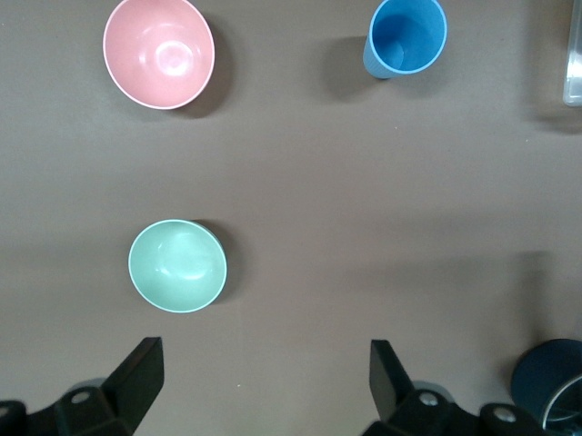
How much reach is still needed along the approach axis to get level with the green bowl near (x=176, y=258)? -> It's 364 mm.
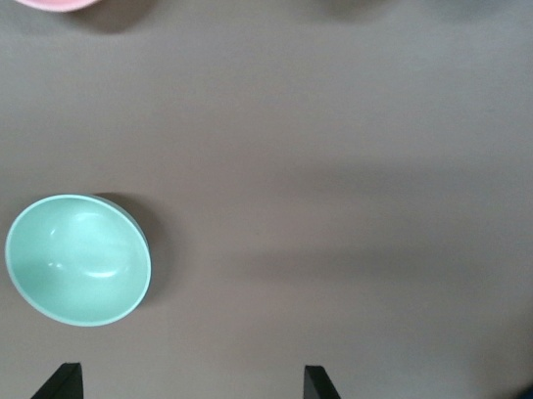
How much reach is still needed along the approach axis to get level with the green bowl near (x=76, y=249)? -> It's 241 mm.
